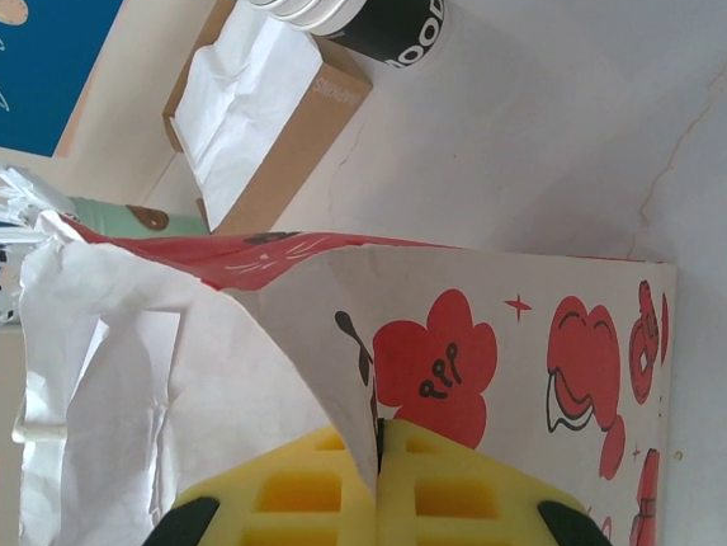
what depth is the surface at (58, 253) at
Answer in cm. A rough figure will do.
14 centimeters
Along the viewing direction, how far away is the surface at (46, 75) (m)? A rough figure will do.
0.56 meters
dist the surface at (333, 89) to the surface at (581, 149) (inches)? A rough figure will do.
8 inches
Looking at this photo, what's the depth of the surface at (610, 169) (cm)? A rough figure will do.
29 centimeters
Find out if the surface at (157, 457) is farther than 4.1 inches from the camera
Yep
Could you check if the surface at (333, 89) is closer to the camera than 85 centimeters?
Yep
